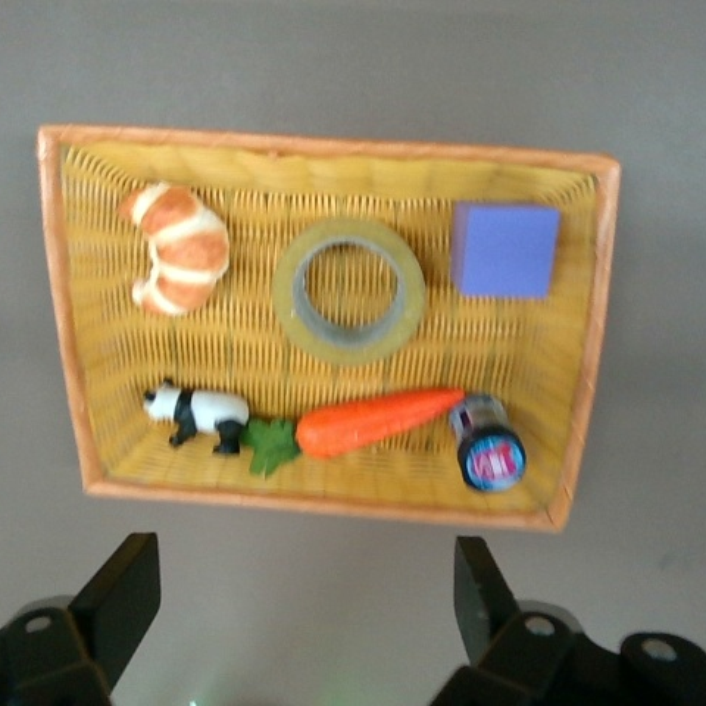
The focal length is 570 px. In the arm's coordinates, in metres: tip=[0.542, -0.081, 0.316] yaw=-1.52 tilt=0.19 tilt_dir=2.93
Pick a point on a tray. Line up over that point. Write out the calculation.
Tray: at (324, 143)
Where the gripper would land: (346, 337)
Gap right in the image ≈ -0.012 m
Gap up in the image ≈ 0.140 m
Image right, in the arm's axes = (cos(yaw), sin(yaw)) = (cos(-1.52), sin(-1.52)) = (0.051, -0.999)
Image up, in the arm's axes = (-sin(yaw), cos(yaw)) = (0.999, 0.051)
Move = gap right · image right + gap up · image up = -0.012 · (0.051, -0.999) + 0.140 · (0.999, 0.051) = (0.139, 0.019) m
Target = tip + move = (0.542, -0.081) + (0.139, 0.019) = (0.681, -0.062) m
Distance to move = √(0.139² + 0.019²) = 0.140 m
Already lined up (within 0.02 m)? 0.140 ≥ 0.02, so no
